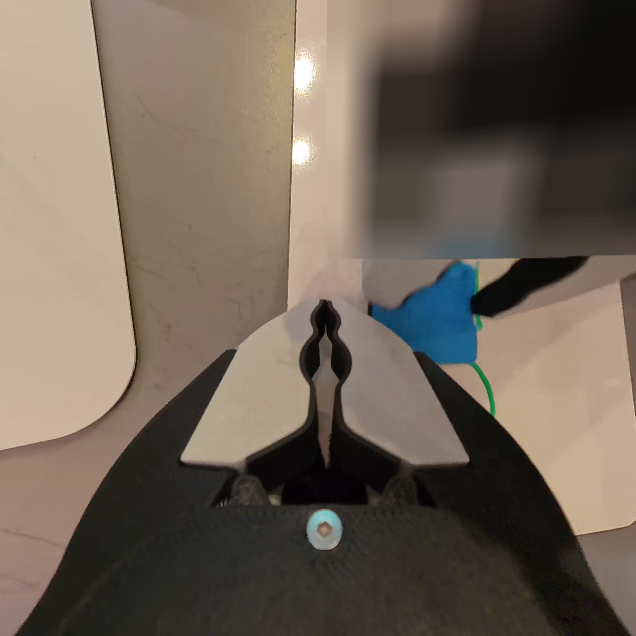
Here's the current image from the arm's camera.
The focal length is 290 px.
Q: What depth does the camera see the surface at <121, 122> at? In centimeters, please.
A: about 13.9 cm
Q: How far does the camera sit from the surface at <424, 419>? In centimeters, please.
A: about 7.1 cm
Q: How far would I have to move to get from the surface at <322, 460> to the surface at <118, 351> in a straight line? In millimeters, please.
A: about 99 mm
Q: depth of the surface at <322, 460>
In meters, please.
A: about 0.135 m
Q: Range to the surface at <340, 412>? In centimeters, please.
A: about 7.3 cm
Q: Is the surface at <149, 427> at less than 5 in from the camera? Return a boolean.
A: true
